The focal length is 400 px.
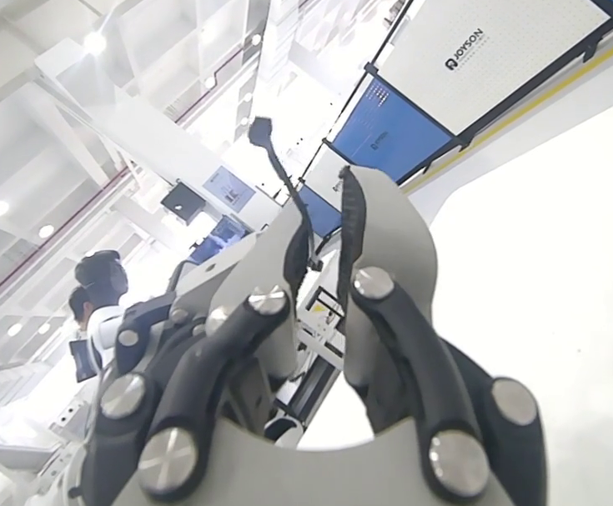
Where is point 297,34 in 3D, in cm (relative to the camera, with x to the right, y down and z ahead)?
(-10.6, -437.2, 691.8)

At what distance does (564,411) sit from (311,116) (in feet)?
25.454

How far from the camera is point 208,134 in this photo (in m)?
7.231

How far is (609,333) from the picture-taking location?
246 mm

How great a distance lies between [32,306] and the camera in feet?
26.419

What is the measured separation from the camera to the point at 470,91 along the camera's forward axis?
2.591 m

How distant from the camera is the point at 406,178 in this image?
3773 millimetres

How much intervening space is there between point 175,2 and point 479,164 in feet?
18.683

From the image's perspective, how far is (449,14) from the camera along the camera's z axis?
7.200 ft

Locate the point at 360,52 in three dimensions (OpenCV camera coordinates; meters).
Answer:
(1.180, -4.122, 7.067)

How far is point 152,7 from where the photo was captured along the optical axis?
211.73 inches

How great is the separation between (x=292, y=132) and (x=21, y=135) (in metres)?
4.450

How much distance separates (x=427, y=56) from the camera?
8.305 ft

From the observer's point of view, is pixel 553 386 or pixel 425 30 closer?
pixel 553 386

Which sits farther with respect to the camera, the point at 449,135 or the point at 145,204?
the point at 145,204

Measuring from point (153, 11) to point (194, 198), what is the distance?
3074 millimetres
